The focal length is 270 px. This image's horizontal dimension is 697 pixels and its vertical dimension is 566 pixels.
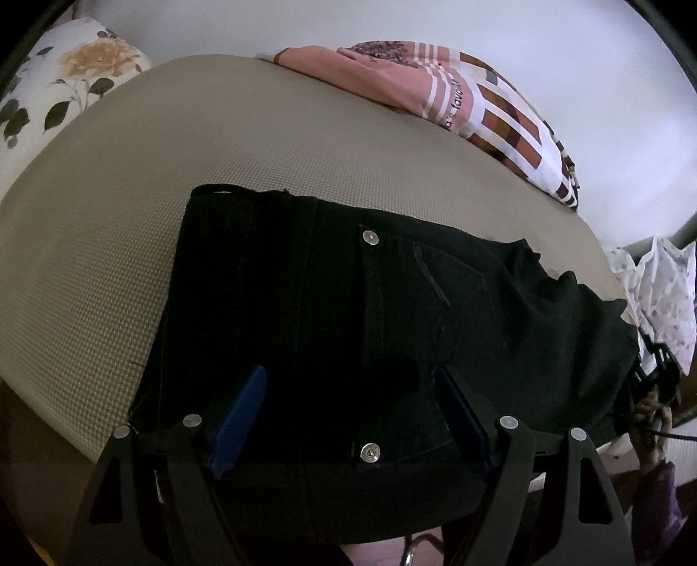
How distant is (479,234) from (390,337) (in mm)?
190

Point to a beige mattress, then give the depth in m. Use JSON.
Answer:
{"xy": [174, 152], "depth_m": 0.181}

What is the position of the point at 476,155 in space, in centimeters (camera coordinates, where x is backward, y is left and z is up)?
(-37.4, -21.6, 23.5)

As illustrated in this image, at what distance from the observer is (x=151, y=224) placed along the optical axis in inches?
5.77

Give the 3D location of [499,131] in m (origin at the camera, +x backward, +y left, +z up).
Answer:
(-0.346, -0.258, 0.280)

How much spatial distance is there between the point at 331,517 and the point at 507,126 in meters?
0.545

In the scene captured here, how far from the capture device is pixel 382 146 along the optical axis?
0.923 feet

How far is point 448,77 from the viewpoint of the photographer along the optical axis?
1.058 ft

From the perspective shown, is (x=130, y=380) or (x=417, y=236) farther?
(x=417, y=236)

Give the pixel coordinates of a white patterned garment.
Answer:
(662,296)

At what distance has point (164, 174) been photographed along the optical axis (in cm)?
16.8

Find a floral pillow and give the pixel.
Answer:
(65, 87)

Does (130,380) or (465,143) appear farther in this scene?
(465,143)

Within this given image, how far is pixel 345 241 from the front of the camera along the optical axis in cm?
15.4

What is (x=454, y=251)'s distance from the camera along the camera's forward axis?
0.188 metres

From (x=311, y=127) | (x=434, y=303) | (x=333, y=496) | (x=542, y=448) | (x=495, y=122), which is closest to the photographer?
(x=542, y=448)

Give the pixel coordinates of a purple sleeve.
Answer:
(666, 500)

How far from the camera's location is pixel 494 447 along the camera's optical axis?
64mm

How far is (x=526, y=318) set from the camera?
0.631ft

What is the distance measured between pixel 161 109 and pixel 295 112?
173 millimetres

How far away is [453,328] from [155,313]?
18.0 cm
